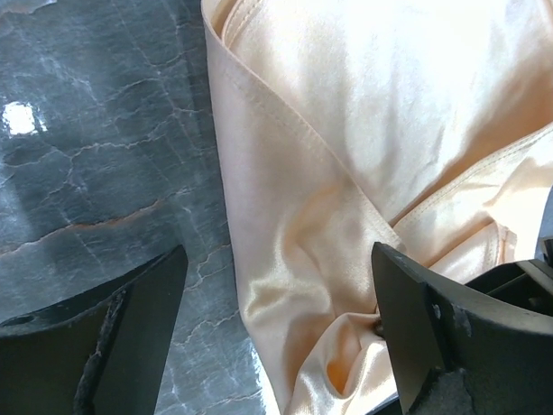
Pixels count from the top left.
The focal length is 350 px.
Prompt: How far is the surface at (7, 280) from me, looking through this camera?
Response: 0.128 meters.

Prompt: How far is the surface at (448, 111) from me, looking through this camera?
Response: 0.197 meters.

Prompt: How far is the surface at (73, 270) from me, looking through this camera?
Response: 0.137 meters.

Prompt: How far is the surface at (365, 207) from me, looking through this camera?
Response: 0.185 meters.

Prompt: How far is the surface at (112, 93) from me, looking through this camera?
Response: 0.126 meters.

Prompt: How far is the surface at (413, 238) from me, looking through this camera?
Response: 0.211 meters.

